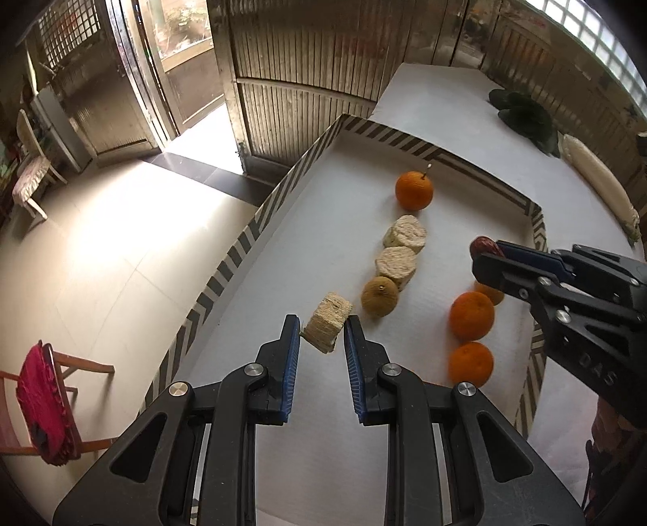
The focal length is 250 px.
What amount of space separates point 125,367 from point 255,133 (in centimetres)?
122.1

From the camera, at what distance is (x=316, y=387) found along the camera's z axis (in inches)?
5.49

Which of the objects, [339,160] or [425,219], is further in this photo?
[339,160]

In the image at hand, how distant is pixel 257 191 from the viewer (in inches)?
47.82

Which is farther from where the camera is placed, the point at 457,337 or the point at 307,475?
the point at 457,337

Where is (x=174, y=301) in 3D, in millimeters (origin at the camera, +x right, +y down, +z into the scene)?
(-637, 162, 951)

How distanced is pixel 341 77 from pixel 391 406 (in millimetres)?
829

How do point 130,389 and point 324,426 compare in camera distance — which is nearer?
point 324,426

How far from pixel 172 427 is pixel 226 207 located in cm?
124.7

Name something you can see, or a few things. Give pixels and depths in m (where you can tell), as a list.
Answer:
- wooden chair [45,405]
- open doorway [190,68]: 1.158 m
- pale tiled floor [101,251]

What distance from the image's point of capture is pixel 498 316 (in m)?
0.159

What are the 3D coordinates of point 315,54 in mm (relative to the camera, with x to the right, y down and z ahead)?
(-15, -644, 567)

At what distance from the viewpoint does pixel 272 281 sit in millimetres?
167

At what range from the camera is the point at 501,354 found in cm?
14.6

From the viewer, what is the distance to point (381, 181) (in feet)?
0.686

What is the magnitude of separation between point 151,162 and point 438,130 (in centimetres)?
178.5

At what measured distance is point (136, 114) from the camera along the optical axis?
104.8 centimetres

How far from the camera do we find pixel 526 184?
9.25 inches
